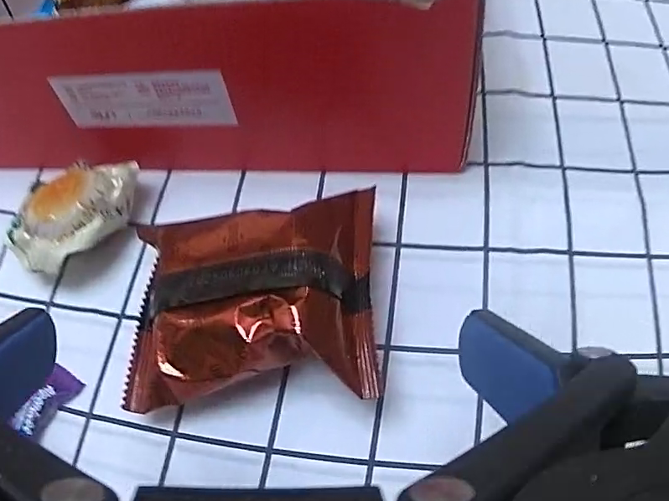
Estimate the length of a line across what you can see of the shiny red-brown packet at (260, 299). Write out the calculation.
True size ~ 8.1 cm
Edges: (145, 307), (369, 293)
Size in pixels = sqrt((369 - 145)**2 + (307 - 293)**2) = 224 px
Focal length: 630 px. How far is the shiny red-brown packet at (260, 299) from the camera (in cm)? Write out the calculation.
Distance from the camera = focal length * true size / size in pixels = 630 * 8.1 / 224 = 22.8 cm
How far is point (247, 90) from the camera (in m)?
0.248
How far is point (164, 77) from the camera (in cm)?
24.8
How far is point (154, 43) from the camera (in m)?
0.231
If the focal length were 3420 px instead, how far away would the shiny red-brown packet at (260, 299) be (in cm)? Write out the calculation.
Distance from the camera = focal length * true size / size in pixels = 3420 * 8.1 / 224 = 123.7 cm
